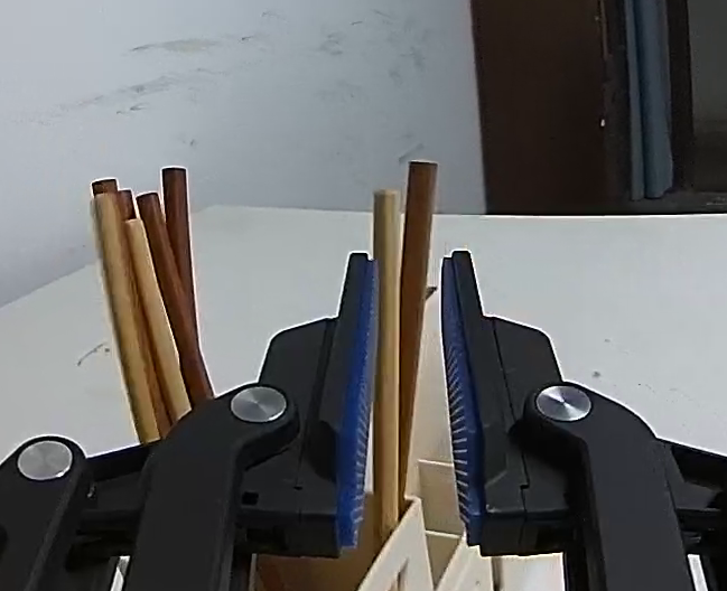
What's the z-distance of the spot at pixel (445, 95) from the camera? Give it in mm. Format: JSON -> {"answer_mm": 2042}
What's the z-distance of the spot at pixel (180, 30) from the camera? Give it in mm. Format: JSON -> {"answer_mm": 1070}
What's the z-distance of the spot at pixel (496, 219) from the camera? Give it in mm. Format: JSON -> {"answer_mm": 881}
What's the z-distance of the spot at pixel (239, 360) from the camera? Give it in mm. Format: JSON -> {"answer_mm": 626}
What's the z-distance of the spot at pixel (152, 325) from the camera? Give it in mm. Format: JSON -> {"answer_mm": 194}
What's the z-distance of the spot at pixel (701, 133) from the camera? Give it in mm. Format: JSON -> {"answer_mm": 3213}
